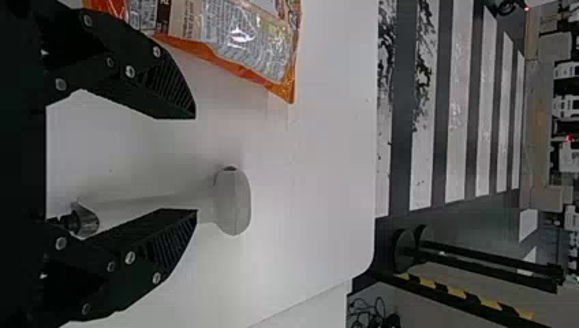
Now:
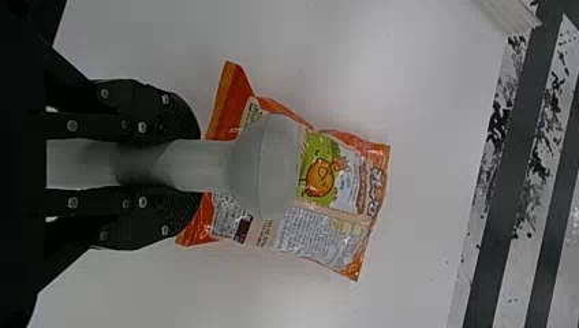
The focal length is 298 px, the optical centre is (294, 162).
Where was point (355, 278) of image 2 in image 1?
[292, 100]
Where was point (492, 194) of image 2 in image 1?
[392, 96]
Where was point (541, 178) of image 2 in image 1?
[426, 77]
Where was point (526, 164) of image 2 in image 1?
[414, 66]
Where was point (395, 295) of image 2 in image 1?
[330, 129]
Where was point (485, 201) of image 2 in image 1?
[388, 103]
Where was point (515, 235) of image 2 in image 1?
[415, 129]
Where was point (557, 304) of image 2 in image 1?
[450, 178]
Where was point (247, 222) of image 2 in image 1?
[166, 5]
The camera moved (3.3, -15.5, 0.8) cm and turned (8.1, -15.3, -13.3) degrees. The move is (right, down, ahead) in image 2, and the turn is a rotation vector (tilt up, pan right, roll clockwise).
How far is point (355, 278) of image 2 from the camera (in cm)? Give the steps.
Same point in image 1: (292, 100)
Lens distortion: small
Corrected for the turn = (292, 100) rotated by (-8.1, 15.3, 13.3) degrees = (382, 152)
Shift in y = 152 - 278 = -126 px
Pixels from centre = 152 - 162 = -10 px
Depth = (focal length * move down - pixels from centre * move ahead) / shift = (298 * (-15.5) - (-10) * 0.8) / (-126) = (-4619 - (-8)) / (-126) = -4611 / (-126) = 36.6 cm
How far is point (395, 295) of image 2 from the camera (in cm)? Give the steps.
Same point in image 1: (330, 129)
Lens distortion: small
Corrected for the turn = (330, 129) rotated by (-8.1, 15.3, 13.3) degrees = (417, 190)
Shift in y = 190 - 295 = -105 px
Pixels from centre = 190 - 162 = 28 px
Depth = (focal length * move down - pixels from centre * move ahead) / shift = (298 * (-15.5) - 28 * 0.8) / (-105) = (-4619 - 22.4) / (-105) = -4641.4 / (-105) = 44.2 cm
